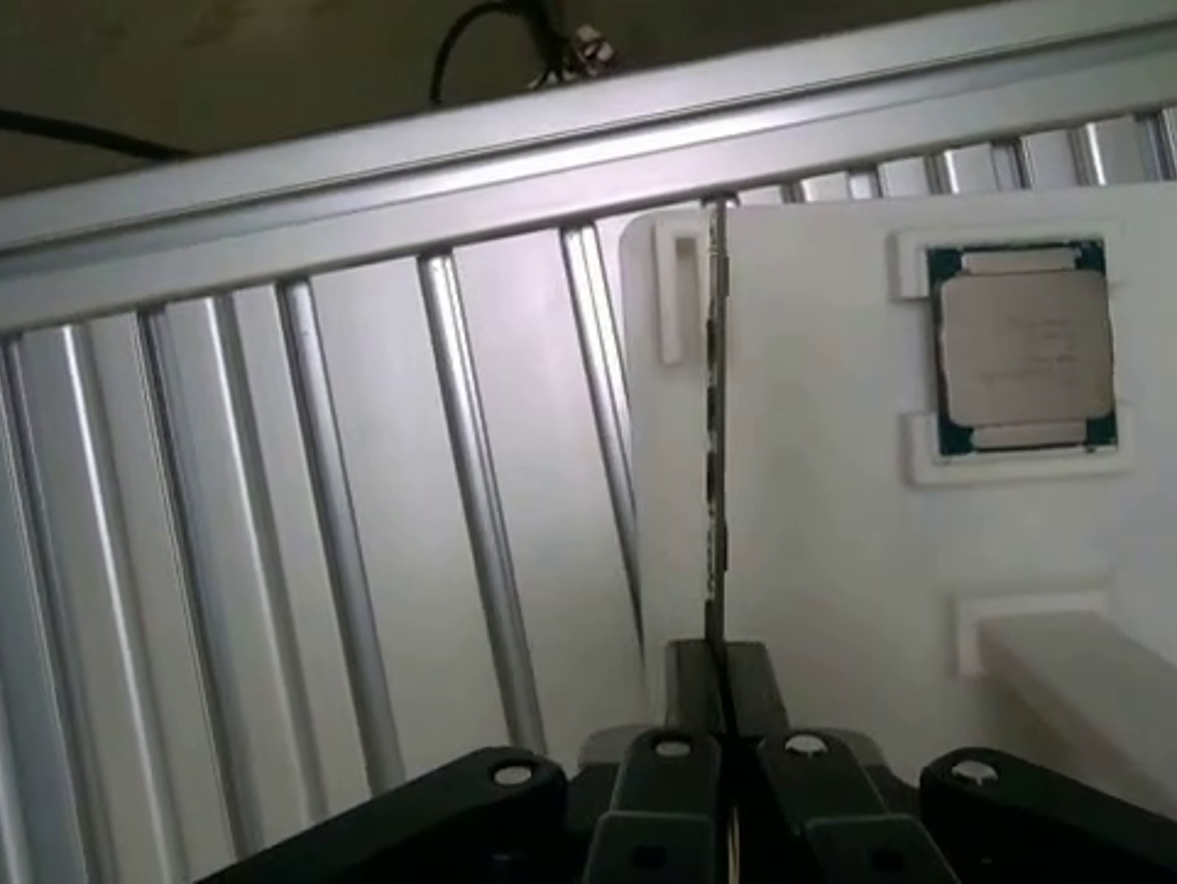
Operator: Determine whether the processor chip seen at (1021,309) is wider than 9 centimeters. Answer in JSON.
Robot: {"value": false}
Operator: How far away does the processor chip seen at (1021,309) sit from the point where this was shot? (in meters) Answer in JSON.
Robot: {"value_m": 0.241}
